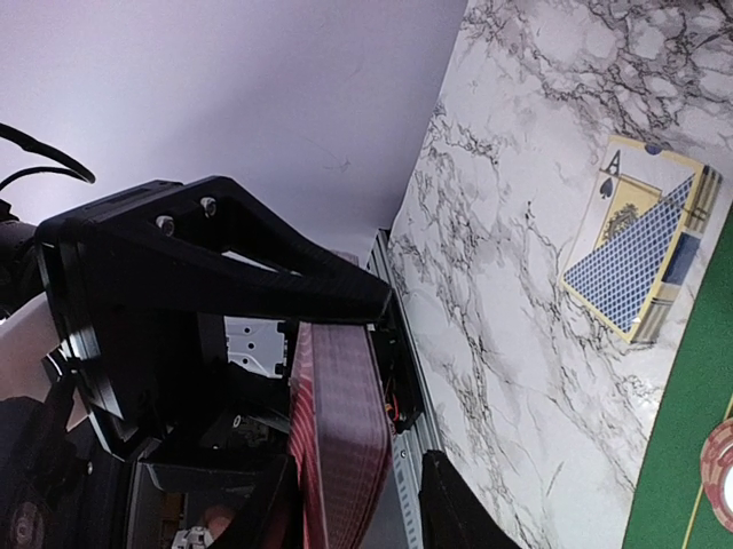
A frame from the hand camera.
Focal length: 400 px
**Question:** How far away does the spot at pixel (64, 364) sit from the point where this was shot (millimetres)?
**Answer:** Approx. 111 millimetres.

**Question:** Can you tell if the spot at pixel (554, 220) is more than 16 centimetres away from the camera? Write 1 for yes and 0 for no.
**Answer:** 1

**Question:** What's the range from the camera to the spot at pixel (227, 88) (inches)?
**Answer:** Approx. 18.0 inches.

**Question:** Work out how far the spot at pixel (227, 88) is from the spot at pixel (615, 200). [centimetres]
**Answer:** Approx. 46.2 centimetres.

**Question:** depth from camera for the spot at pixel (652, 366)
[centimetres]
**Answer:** Approx. 15.4 centimetres.

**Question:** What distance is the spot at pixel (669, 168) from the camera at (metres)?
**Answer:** Approx. 0.136 metres.

